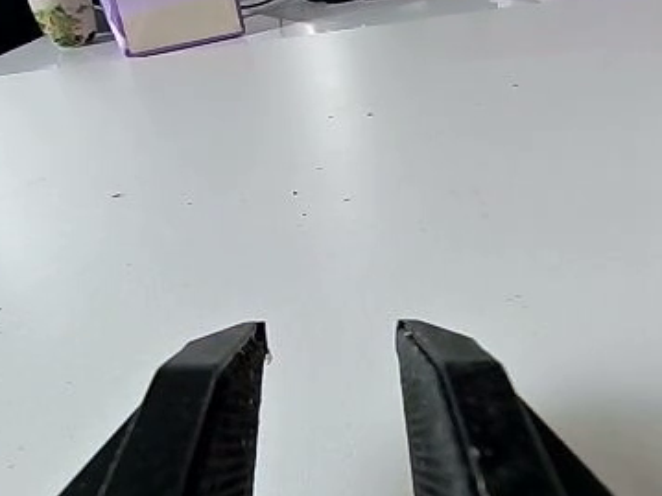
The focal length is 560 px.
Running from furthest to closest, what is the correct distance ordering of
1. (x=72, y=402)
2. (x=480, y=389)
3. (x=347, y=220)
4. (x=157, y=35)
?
(x=157, y=35), (x=347, y=220), (x=72, y=402), (x=480, y=389)

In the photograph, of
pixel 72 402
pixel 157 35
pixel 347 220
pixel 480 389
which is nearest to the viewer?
pixel 480 389

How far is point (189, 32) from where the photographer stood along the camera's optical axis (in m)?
0.506

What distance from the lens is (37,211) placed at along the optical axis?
260mm

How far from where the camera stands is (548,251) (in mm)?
173

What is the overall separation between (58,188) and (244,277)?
149 millimetres

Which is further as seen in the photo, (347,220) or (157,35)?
(157,35)

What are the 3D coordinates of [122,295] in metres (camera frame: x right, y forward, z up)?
(-0.070, 0.185, -0.016)

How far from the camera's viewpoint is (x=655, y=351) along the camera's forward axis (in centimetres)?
13.3

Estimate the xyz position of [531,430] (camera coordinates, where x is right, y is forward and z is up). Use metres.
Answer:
(0.023, 0.062, -0.021)

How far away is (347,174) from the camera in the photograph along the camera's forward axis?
24.1cm

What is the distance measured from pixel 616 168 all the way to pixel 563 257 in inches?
2.56

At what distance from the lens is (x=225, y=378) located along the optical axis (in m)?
0.071

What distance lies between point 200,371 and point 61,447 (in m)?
0.088

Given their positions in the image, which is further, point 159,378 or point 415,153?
point 415,153

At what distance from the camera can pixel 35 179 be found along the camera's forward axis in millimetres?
296

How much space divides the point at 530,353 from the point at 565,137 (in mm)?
134

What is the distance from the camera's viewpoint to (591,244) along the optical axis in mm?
174

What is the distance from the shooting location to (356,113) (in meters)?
0.305

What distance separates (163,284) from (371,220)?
0.252 feet

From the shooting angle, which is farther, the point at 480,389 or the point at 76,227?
the point at 76,227

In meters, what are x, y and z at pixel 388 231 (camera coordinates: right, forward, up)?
(0.020, 0.195, 0.005)

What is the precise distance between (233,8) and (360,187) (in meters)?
0.343
